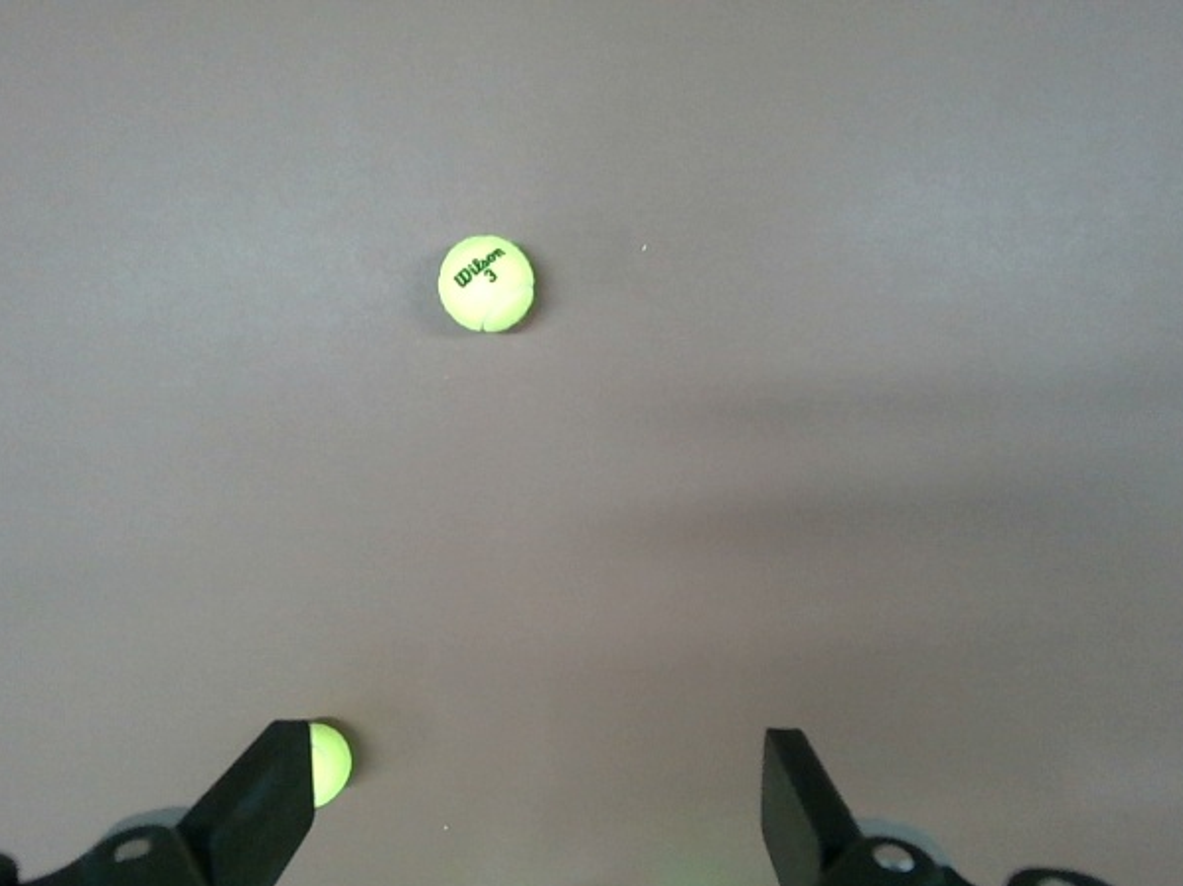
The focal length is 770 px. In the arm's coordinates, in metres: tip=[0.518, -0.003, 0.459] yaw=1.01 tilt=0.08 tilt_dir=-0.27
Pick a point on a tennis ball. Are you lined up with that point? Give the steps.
Tennis ball: pixel (486, 271)
Spot straight below the gripper: (560, 463)
Error right in the picture ~ -0.047 m
Error up in the picture ~ 0.146 m
Picture right, in the arm's axes = (cos(yaw), sin(yaw)) = (cos(1.01), sin(1.01)) = (0.532, 0.847)
Picture up, in the arm's axes = (-sin(yaw), cos(yaw)) = (-0.847, 0.532)
Move = error right * picture right + error up * picture up = -0.047 * (0.532, 0.847) + 0.146 * (-0.847, 0.532) = (-0.149, 0.038) m
New position = tip + move = (0.518, -0.003) + (-0.149, 0.038) = (0.369, 0.035) m
Length of the move = sqrt((-0.149)**2 + 0.038**2) = 0.154 m
Lined up (within 0.02 m)? 0.154 >= 0.02, so no
